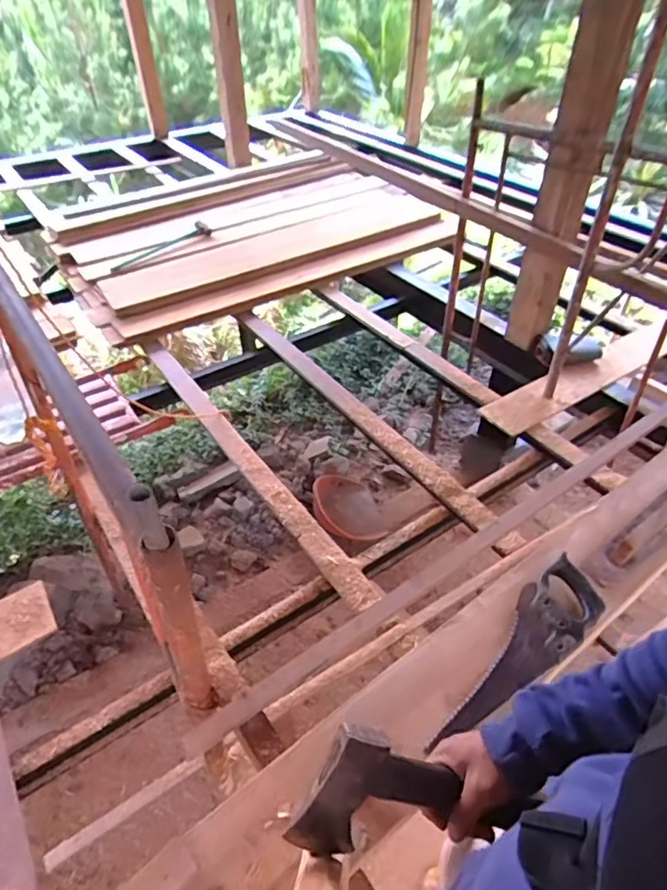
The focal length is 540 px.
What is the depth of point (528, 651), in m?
0.761
